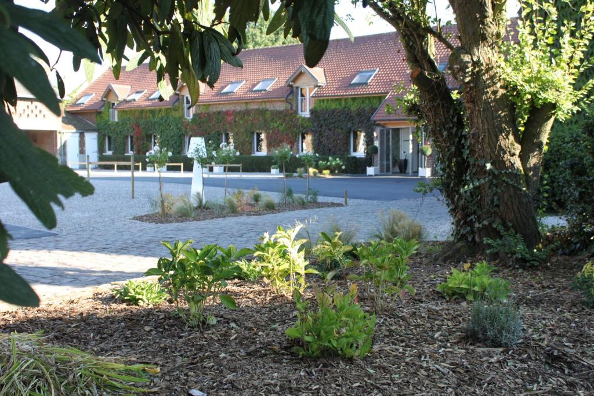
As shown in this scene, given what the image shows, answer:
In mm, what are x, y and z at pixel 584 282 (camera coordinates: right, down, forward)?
(2176, 641, 4516)

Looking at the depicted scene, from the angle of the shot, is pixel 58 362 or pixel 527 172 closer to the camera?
pixel 58 362

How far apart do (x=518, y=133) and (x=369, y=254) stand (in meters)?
2.79

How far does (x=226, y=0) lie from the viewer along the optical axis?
6.46 ft

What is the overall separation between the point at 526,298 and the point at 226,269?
2.49 meters

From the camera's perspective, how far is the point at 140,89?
138ft

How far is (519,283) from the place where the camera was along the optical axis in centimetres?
529

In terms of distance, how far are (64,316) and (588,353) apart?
354 centimetres

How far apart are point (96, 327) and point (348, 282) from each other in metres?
2.08

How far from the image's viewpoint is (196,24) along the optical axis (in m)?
2.42

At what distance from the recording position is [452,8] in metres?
6.36

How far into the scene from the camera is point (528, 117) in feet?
20.9

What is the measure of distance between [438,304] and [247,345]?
168 cm

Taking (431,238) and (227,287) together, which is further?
(431,238)

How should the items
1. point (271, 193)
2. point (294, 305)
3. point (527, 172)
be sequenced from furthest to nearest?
point (271, 193) → point (527, 172) → point (294, 305)

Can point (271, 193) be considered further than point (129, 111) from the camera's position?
No

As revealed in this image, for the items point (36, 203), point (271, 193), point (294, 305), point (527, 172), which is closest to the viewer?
point (36, 203)

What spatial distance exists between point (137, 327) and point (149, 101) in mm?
37798

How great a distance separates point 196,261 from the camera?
3.88 metres

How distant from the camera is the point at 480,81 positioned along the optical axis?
598cm

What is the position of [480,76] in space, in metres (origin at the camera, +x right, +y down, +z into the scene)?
(1.83, -1.22, 5.98)

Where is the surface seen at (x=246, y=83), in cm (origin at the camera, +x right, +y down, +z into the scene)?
(-310, -707, 3691)

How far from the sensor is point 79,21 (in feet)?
7.06
